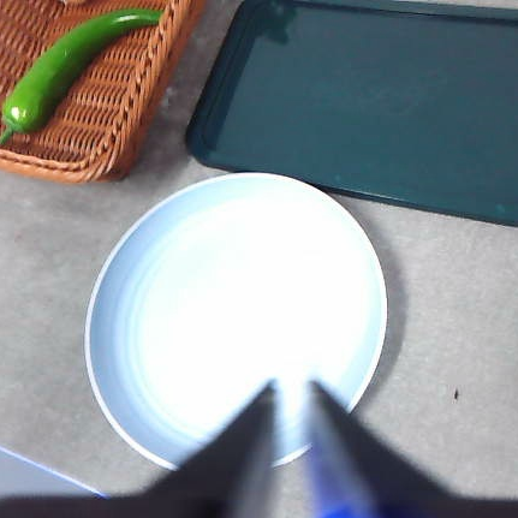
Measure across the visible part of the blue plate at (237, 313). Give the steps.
True size ≈ 19.6 cm
Edge pixels: (86, 323), (388, 316)
Size in pixels = √((388 - 86)² + (323 - 316)²) = 302 px
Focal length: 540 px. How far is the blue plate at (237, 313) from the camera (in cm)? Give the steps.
Distance from the camera = focal length × true size / size in pixels = 540 × 19.6 / 302 = 35.0 cm
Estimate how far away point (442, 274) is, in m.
0.35
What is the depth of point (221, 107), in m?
0.42
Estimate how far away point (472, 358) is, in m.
0.33
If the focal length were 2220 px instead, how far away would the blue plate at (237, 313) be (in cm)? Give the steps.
Distance from the camera = focal length × true size / size in pixels = 2220 × 19.6 / 302 = 144.1 cm
